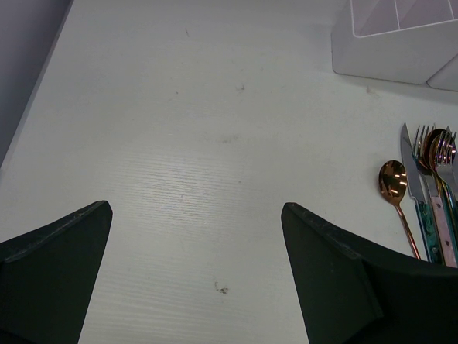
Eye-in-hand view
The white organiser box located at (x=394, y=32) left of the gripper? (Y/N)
N.
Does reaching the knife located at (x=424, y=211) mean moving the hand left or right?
Right.
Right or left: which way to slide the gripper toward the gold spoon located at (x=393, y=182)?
Right.
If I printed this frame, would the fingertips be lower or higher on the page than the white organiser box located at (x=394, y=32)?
Lower.
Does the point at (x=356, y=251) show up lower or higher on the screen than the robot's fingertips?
Lower.
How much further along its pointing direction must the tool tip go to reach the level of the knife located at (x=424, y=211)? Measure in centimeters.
11.9cm.
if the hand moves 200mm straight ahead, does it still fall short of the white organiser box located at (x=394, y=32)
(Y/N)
Y.
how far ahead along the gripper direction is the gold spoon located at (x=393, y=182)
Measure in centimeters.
14.4cm.
